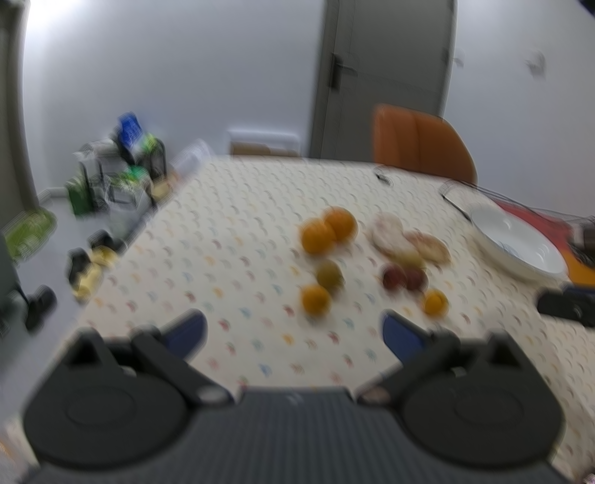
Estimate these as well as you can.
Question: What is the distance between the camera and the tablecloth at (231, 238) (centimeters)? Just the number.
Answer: 31.8

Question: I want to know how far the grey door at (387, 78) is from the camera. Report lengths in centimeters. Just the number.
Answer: 145.6

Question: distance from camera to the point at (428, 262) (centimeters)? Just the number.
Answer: 31.8

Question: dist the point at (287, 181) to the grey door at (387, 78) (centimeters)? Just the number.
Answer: 149.4

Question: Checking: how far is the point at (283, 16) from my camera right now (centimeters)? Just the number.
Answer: 123.6

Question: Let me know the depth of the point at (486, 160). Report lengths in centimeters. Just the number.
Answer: 116.0

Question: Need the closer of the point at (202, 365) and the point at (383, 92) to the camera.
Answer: point at (202, 365)

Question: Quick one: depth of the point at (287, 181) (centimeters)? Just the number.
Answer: 48.8

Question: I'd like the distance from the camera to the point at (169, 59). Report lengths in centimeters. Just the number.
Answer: 134.0

